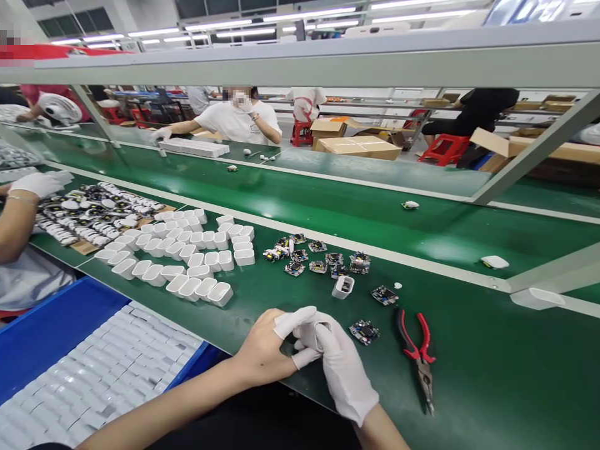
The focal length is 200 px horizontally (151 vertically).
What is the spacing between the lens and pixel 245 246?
0.444 metres

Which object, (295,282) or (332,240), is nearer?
(295,282)

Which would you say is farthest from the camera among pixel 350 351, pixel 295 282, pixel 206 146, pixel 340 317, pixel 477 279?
pixel 206 146

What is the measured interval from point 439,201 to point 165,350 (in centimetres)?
116.9

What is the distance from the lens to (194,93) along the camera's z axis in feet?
9.051

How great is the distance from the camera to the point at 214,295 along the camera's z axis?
340 mm

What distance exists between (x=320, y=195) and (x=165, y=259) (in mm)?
612

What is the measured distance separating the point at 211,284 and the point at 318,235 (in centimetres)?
31.1

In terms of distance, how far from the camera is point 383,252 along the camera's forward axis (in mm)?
512

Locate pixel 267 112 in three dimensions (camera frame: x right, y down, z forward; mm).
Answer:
(-184, -835, 1103)

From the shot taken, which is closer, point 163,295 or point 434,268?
point 163,295

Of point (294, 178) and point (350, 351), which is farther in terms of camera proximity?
point (294, 178)

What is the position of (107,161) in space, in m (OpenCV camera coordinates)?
(-1.870, -0.820, 1.714)

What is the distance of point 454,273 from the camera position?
19.50 inches

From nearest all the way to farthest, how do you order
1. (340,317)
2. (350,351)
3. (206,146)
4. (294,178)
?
(350,351), (340,317), (294,178), (206,146)

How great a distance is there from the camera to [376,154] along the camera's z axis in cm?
145.5

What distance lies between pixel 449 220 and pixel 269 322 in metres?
0.695

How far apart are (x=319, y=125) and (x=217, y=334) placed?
3.014m

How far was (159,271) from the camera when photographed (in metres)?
0.366

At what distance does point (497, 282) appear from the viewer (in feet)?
1.607

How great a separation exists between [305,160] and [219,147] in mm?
473

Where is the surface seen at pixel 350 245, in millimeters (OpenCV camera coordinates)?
(124, 68, 520)

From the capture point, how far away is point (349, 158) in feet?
3.574
